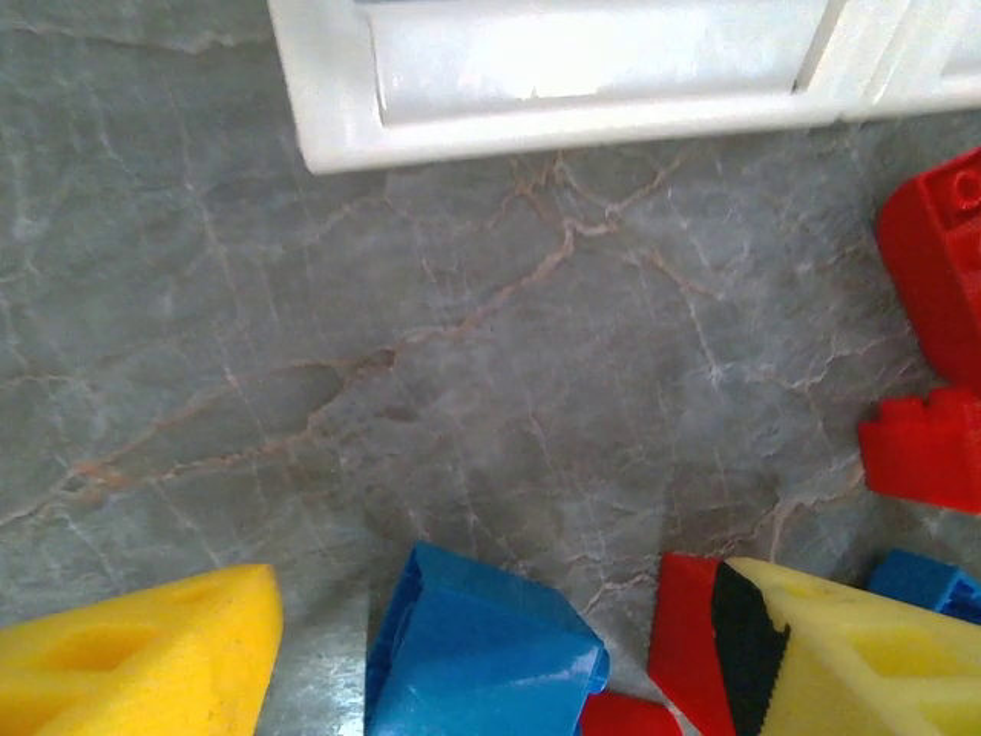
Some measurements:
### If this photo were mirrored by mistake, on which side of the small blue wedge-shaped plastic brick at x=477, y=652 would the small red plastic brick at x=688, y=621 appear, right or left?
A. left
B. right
A.

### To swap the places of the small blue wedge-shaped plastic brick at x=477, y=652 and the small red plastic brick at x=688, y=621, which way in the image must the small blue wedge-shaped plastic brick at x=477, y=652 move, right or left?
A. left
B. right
B.

